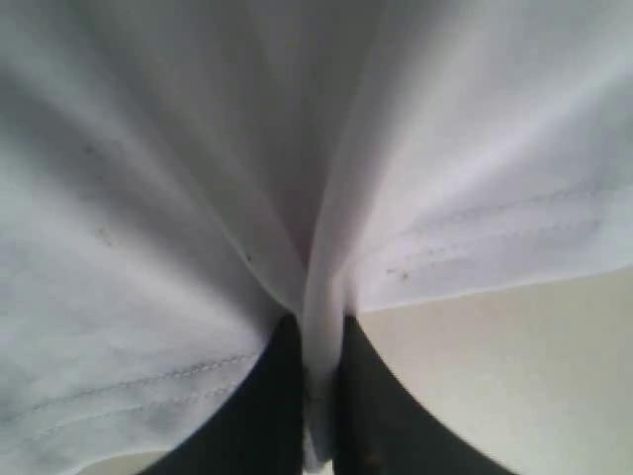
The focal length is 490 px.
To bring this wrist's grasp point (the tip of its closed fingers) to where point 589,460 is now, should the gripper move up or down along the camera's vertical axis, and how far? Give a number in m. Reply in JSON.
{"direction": "down", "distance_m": 0.031}

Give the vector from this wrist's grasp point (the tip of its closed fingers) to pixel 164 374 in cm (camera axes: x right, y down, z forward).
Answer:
(-4.0, 0.5, 0.4)

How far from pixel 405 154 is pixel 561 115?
0.116 feet

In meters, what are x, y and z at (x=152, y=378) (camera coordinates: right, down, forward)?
(-0.041, 0.040, 0.125)

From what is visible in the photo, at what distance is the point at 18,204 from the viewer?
0.104 m

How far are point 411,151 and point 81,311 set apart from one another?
0.279ft

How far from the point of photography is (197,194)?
0.354 feet

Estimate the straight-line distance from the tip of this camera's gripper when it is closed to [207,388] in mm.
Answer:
30

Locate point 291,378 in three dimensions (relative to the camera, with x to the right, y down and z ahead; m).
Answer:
(-0.004, 0.028, 0.087)

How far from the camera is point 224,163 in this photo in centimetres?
10.6

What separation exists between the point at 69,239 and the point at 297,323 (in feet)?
0.176

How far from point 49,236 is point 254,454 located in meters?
0.071

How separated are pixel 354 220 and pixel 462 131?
0.100 ft

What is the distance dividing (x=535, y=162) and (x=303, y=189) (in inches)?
2.09

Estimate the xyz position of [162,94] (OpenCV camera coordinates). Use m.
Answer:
(-0.031, -0.026, 0.100)

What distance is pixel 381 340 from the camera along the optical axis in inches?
4.73

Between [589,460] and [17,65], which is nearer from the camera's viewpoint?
[17,65]

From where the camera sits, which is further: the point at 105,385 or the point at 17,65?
the point at 105,385

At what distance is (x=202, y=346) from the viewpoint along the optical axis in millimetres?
120

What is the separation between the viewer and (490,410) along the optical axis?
127mm

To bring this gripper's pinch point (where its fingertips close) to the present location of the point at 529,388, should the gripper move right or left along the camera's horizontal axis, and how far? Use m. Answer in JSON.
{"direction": "right", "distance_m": 0.052}

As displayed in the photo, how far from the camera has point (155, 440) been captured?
129mm

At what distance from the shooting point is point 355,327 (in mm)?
109

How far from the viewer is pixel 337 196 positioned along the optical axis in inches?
4.25
